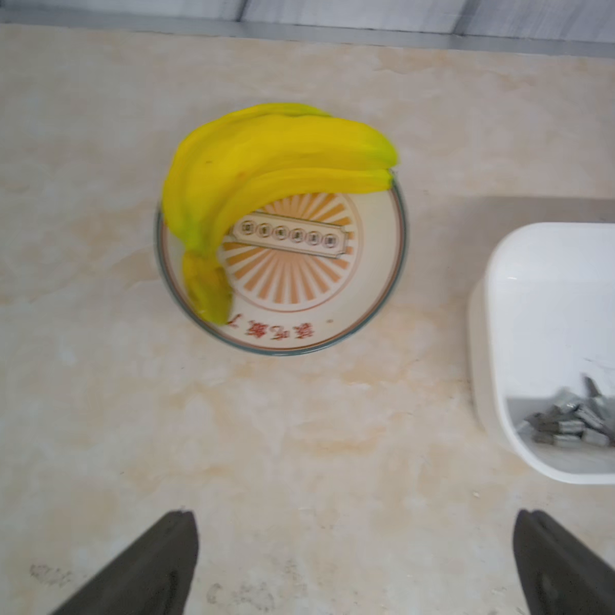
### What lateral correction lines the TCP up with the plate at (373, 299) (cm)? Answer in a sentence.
To be in line with the plate at (373, 299), the fingertips should slide 2.7 cm to the right.

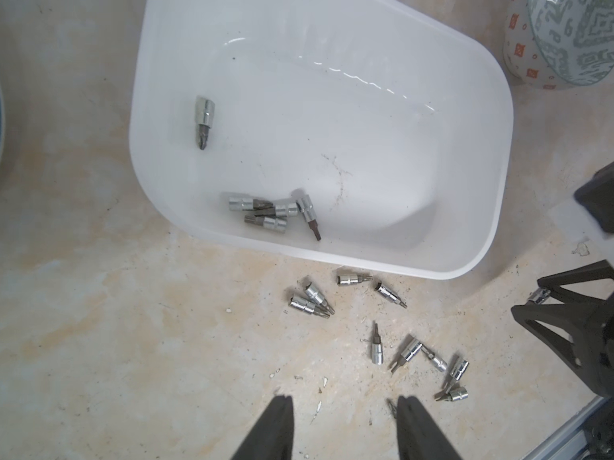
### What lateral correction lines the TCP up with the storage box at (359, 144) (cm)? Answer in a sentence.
To be in line with the storage box at (359, 144), the fingertips should slide 2.3 cm to the right.

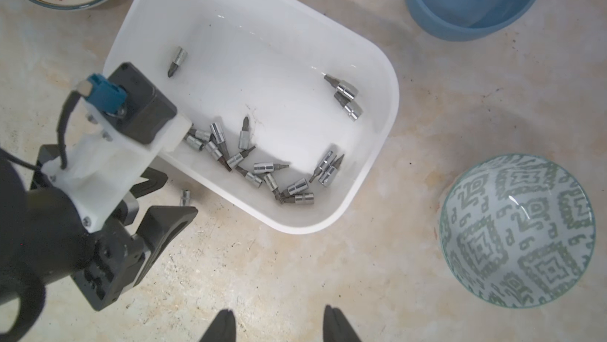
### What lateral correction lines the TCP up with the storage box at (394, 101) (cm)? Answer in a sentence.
To be in line with the storage box at (394, 101), the fingertips should slide 9.1 cm to the right.

